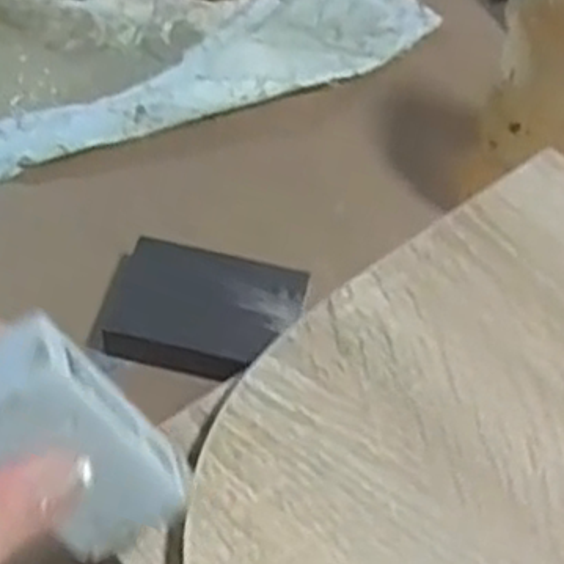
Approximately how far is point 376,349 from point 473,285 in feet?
0.146

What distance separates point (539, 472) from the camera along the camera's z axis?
33.1 centimetres

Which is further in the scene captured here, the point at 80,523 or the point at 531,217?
the point at 531,217

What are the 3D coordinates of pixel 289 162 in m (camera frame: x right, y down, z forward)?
(0.004, -0.073, 0.681)

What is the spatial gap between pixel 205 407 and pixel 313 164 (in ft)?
1.149

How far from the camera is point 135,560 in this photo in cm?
31.7

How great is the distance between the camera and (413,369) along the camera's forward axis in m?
0.352

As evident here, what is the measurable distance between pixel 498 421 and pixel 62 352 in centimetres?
14.8

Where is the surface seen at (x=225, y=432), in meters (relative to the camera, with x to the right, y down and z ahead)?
(-0.018, 0.047, 0.334)

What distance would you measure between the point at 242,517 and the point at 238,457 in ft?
0.067

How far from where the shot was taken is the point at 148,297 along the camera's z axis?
59.0 centimetres

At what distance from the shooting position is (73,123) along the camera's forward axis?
2.221 ft

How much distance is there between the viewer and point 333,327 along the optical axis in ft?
1.184

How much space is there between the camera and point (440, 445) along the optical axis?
333 mm

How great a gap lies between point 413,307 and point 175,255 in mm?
251

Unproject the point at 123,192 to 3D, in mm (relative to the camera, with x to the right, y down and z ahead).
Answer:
(-96, -54, 652)

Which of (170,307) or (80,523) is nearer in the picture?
(80,523)

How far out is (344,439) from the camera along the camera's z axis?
0.334 meters

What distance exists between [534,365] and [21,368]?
17.8 cm

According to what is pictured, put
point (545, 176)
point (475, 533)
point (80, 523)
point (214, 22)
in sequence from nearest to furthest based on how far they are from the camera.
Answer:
point (80, 523)
point (475, 533)
point (545, 176)
point (214, 22)

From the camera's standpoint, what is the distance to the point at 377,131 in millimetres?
700

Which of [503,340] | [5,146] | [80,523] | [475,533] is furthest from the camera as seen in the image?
[5,146]

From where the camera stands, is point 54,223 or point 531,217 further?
point 54,223
